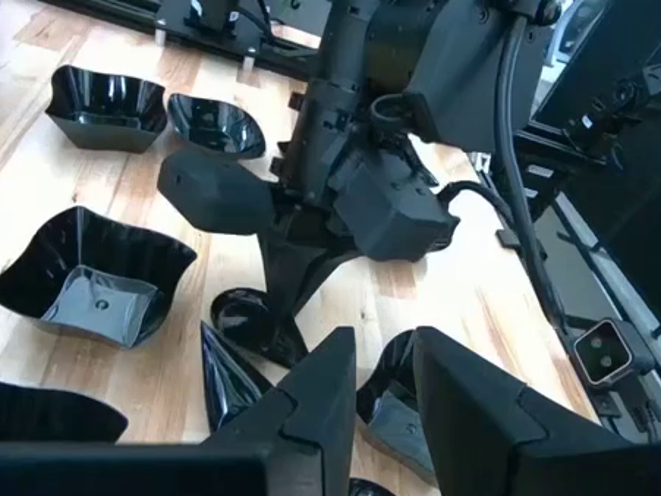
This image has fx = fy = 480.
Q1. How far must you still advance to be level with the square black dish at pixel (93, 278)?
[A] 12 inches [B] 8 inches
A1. B

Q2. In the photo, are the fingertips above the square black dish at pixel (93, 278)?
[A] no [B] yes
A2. A

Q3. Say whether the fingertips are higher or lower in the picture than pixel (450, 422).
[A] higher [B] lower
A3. A

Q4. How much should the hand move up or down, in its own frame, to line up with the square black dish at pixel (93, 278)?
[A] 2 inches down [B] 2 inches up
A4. A

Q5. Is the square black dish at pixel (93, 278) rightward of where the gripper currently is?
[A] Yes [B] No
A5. B

